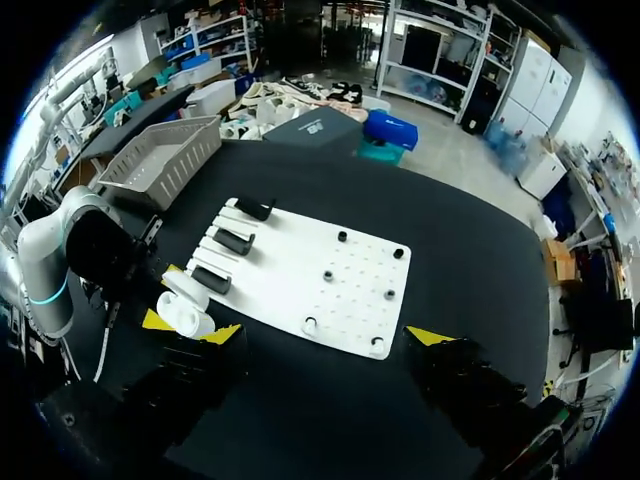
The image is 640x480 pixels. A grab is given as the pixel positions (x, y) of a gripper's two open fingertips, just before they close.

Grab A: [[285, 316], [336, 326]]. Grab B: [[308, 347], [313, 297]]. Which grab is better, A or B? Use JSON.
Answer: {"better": "A", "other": "slips"}

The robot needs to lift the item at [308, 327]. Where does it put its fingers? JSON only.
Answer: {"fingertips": [[292, 322], [328, 323]]}

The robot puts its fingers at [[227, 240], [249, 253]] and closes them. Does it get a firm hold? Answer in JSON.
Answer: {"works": false, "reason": "too_narrow"}

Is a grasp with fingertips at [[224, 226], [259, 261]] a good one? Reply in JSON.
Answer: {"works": true}

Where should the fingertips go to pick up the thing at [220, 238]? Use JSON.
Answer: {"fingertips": [[230, 260], [244, 234]]}

